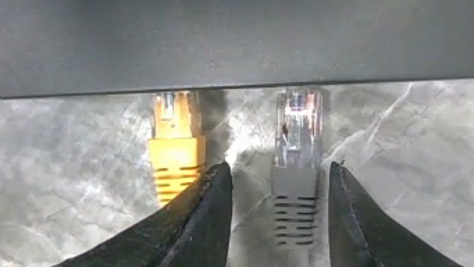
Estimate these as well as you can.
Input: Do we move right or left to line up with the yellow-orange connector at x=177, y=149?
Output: left
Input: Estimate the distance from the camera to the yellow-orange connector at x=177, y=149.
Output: roughly 14.9 cm
